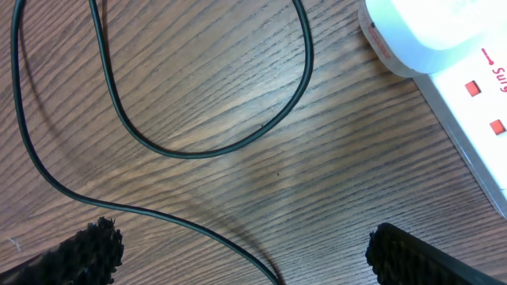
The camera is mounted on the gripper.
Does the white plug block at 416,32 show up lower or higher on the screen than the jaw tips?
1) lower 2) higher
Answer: 2
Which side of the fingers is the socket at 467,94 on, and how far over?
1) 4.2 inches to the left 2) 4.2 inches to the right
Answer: 2
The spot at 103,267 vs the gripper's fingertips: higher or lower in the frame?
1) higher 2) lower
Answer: 2
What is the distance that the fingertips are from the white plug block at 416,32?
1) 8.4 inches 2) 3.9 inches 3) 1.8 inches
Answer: 2
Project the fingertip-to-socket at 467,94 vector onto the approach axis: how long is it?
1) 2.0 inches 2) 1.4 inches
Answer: 1
